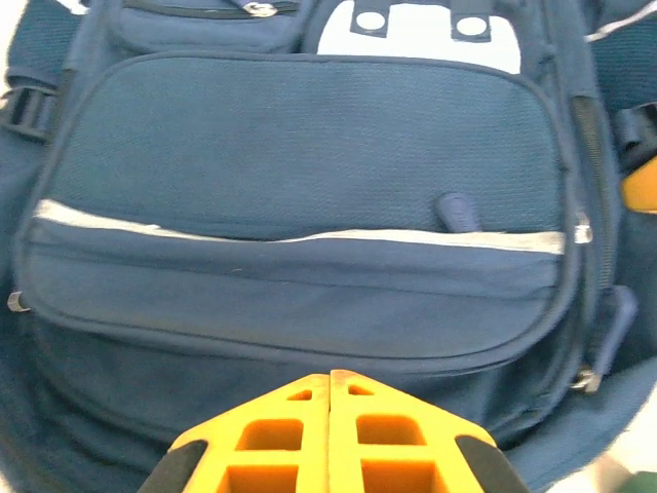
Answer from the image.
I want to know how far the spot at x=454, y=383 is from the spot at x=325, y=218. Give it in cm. 8.5
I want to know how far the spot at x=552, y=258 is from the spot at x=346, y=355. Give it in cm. 9.3
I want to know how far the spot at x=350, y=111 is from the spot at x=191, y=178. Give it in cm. 7.6
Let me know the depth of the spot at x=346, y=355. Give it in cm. 15.4
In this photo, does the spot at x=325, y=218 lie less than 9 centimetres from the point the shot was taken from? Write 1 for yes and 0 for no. 0
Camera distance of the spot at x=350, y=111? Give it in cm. 18.0
